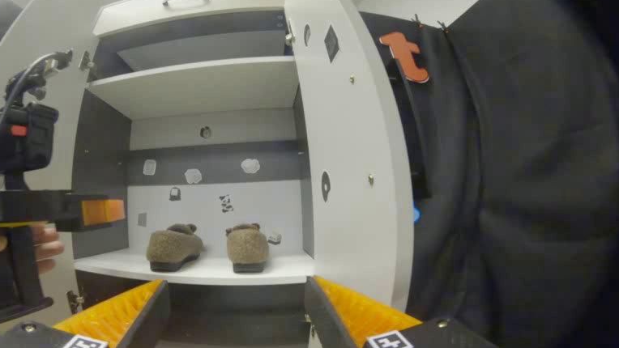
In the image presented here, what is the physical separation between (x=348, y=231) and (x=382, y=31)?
3.465 feet

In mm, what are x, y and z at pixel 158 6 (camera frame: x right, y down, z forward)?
(-331, -484, 436)

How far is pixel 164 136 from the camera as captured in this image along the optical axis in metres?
0.666

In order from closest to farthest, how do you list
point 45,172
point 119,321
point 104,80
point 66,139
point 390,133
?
point 119,321 < point 390,133 < point 45,172 < point 66,139 < point 104,80

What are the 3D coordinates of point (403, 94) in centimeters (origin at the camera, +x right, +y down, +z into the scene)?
(37.3, -33.1, 90.8)

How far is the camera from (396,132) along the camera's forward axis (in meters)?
0.182

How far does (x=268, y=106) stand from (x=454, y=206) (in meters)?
0.786

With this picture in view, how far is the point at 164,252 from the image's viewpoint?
0.397 metres

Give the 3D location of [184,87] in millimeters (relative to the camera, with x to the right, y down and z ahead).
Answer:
(-282, -236, 528)

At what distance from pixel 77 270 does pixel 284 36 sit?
80.6 cm

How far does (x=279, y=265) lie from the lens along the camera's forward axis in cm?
48.0

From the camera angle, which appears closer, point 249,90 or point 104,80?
point 104,80

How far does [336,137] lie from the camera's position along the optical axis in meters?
0.290

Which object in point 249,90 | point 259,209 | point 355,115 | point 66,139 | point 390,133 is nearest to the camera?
point 390,133

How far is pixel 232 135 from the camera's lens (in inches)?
27.69

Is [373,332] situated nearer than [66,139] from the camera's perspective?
Yes

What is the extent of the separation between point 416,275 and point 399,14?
1739mm

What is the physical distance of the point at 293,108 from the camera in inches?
28.21

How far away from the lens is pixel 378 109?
18.5 centimetres

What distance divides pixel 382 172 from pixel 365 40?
0.412ft

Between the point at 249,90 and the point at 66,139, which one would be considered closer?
the point at 66,139

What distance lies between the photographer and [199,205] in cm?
65.5

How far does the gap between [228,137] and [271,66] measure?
28.7 centimetres
